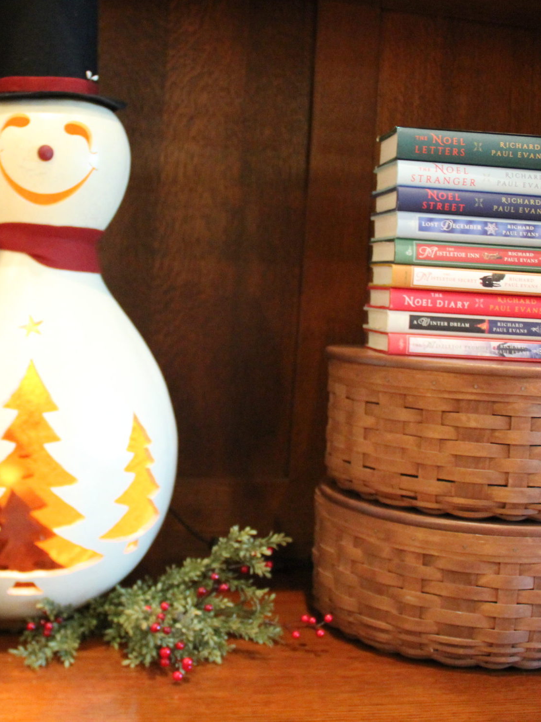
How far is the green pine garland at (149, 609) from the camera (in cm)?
87.5
